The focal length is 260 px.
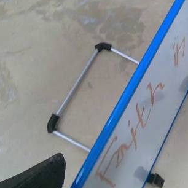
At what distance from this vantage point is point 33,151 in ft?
1.192

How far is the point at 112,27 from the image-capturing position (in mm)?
427

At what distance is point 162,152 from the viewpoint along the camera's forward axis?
0.362m

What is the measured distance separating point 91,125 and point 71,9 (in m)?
0.187

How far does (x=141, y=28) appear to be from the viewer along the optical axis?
42.8 cm

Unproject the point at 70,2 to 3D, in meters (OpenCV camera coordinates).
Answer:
(-0.034, -0.143, 0.439)

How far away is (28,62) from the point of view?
15.90 inches

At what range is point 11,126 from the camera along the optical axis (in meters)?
0.374

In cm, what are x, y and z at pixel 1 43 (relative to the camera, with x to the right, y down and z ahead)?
(-12.7, -7.1, 41.3)

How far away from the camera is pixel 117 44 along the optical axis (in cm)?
41.7

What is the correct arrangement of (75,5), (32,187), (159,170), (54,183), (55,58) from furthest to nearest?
(75,5), (55,58), (159,170), (54,183), (32,187)

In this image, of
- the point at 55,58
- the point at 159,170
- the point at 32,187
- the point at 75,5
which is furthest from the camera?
the point at 75,5

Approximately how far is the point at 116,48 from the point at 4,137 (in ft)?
0.663

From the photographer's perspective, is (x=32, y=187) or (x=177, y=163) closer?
(x=32, y=187)

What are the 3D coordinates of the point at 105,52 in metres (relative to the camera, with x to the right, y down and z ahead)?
(0.020, -0.063, 0.412)

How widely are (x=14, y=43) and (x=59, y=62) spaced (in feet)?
0.225

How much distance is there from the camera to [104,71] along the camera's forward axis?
0.402m

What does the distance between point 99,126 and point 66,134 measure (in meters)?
0.045

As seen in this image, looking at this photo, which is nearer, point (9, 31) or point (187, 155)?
point (187, 155)

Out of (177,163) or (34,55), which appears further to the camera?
(34,55)

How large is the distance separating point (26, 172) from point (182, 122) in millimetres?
312

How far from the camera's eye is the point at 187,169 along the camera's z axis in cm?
35.5

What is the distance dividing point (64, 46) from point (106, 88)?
0.295 feet
